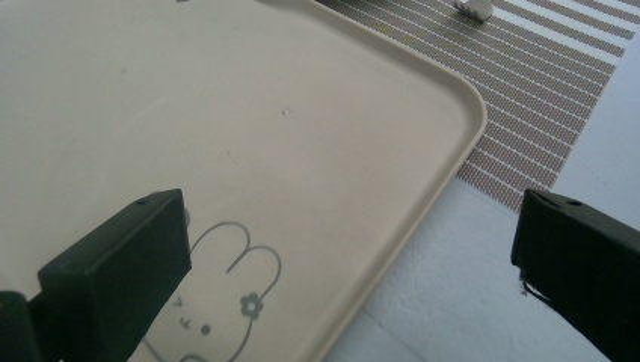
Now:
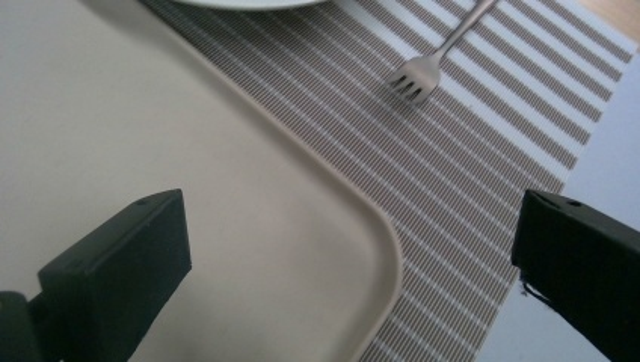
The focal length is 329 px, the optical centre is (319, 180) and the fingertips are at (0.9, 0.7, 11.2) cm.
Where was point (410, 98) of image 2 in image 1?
[470, 23]
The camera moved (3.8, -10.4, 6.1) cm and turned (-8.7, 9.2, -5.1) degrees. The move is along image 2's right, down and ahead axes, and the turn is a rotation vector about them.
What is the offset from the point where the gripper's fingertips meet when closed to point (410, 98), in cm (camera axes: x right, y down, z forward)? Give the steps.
Same point in image 1: (470, 23)
Lens distortion: small
Without the rotation = (470, 23) rotated by (8.7, -9.2, 5.1) degrees = (435, -18)
Parallax in y = -18 − 98 = -116 px
Pixels from centre = -18 − 180 = -198 px
Depth = (focal length × move down − pixels from centre × move ahead) / parallax = (329 × (-10.4) − (-198) × 6.1) / (-116) = (-3421.6 − (-1207.8)) / (-116) = -2213.8 / (-116) = 19.1 cm
Right of the camera = (x − centre x) × depth / focal length = (410 − 319) × 19.1 / 329 = 5.3 cm
Down from the camera = (y − centre y) × depth / focal length = (98 − 180) × 19.1 / 329 = -4.8 cm
From the fingertips = (right, down, depth) − fingertips = (5.3, -4.8, 19.1) − (0.9, 0.7, 11.2) = (4.4, -5.5, 7.9) cm
Between the fingers? no
